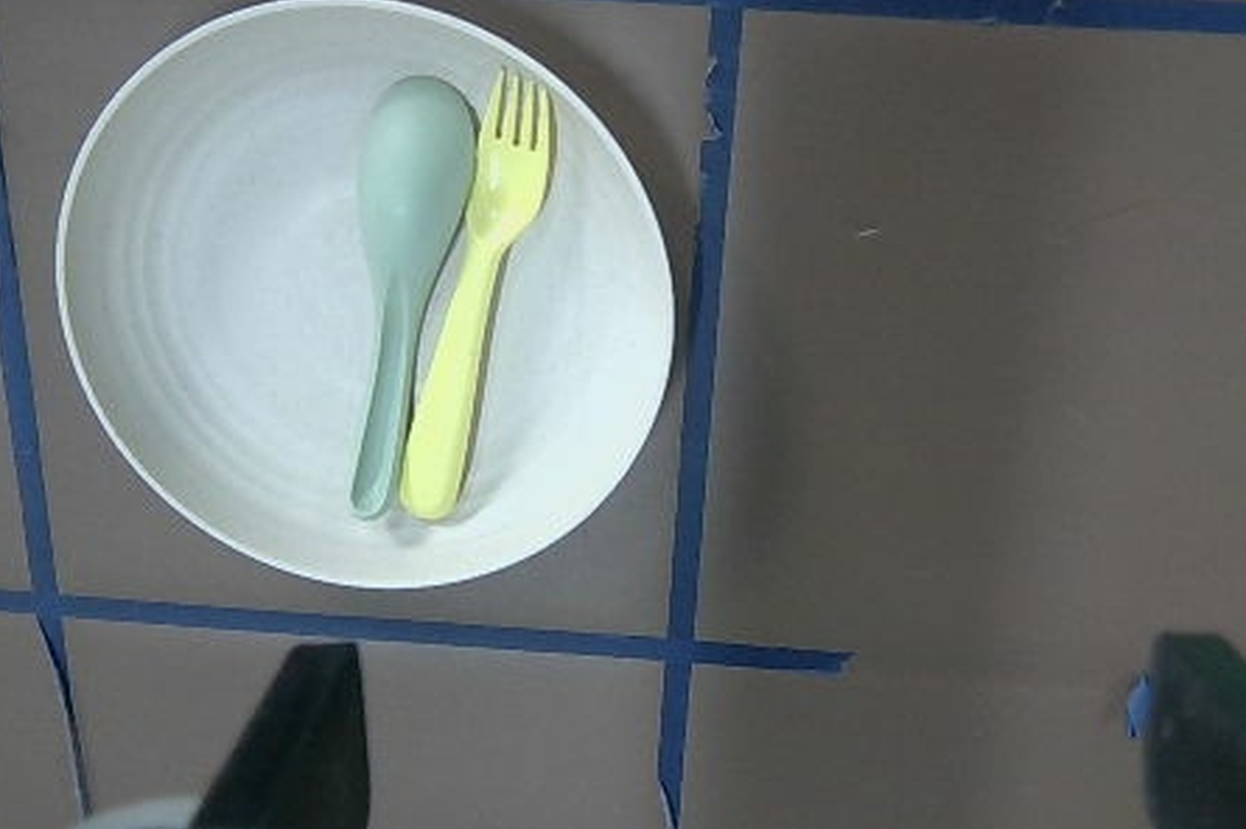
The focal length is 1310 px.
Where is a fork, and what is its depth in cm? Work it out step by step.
Location: (513, 158)
Edges: (429, 520), (532, 81)
Size in pixels = √((532 - 429)² + (520 - 81)²) = 451 px
Actual size ≈ 15.3 cm
Distance = focal length × actual size / size in pixels = 1310 × 15.3 / 451 = 44.4 cm
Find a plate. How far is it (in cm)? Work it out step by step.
Location: (217, 301)
Edges: (60, 291), (670, 291)
Size in pixels = 670 - 60 = 610 px
Actual size ≈ 19.5 cm
Distance = focal length × actual size / size in pixels = 1310 × 19.5 / 610 = 41.9 cm
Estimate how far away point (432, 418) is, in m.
0.439
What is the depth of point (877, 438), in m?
0.449
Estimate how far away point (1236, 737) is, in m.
0.122
